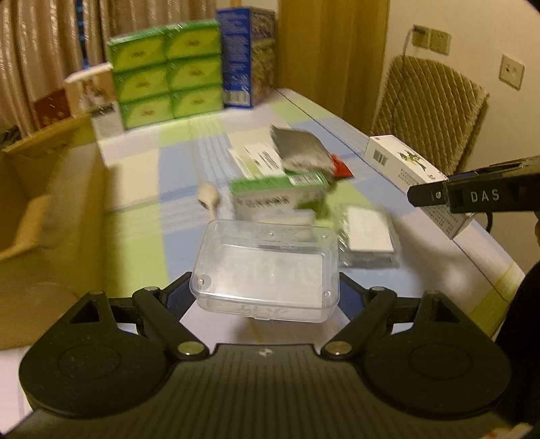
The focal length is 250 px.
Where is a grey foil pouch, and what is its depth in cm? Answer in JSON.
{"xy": [300, 148], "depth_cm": 36.1}
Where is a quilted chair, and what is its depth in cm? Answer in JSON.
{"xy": [429, 111], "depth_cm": 68.7}
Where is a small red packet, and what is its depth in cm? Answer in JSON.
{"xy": [343, 167], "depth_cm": 40.1}
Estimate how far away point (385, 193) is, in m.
0.371
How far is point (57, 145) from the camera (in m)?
0.325
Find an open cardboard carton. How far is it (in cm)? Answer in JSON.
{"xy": [51, 209], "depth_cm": 15.5}
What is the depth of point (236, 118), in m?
0.579
